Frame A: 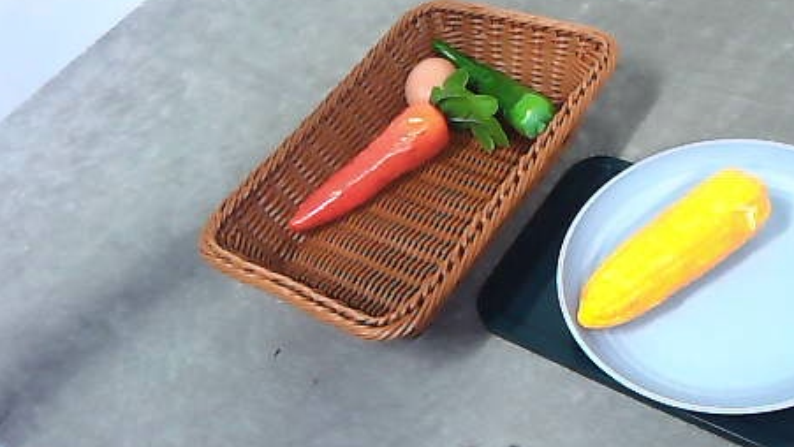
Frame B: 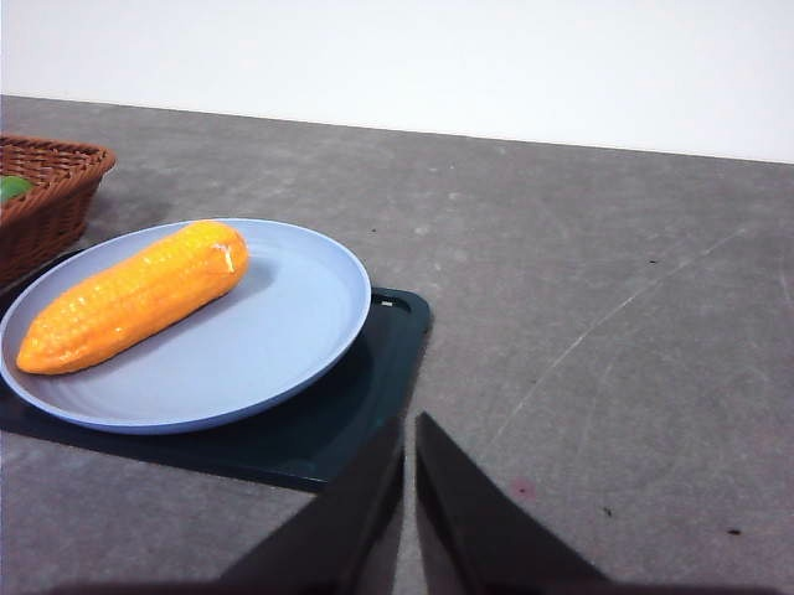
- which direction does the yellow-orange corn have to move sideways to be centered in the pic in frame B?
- right
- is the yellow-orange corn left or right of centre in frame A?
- right
